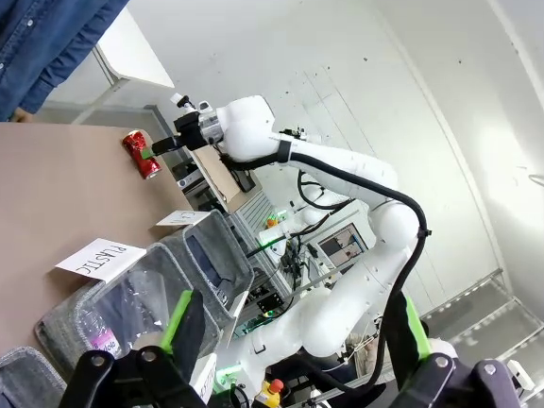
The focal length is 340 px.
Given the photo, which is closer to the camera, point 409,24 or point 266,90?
point 409,24

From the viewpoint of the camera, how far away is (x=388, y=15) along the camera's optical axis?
2.870 metres

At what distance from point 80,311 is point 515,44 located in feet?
7.029

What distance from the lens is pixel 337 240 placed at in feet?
9.164

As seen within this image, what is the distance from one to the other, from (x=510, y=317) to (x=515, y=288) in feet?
1.172

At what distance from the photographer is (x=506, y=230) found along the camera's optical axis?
2677mm

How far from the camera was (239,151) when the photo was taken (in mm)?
778

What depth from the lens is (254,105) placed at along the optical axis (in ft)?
2.570

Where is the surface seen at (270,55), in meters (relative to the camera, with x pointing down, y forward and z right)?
(-1.470, 3.170, -0.013)

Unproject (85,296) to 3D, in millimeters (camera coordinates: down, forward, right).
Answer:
(112, 371, -232)

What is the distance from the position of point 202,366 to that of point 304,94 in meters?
3.022

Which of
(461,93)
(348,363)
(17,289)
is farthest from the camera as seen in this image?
(461,93)

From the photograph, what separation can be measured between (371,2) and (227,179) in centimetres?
240.5

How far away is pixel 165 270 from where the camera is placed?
2.004 feet

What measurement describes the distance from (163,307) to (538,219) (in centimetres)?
269.5

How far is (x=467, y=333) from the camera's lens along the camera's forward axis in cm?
286.8

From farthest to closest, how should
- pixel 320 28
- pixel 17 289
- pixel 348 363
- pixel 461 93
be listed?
pixel 320 28
pixel 461 93
pixel 348 363
pixel 17 289

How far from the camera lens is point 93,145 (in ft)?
2.367

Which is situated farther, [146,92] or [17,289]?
[146,92]

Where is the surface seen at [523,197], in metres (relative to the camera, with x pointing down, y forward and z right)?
(-0.069, 2.183, 1.977)

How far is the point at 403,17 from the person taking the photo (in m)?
2.622

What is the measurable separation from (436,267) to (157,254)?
11.055 feet
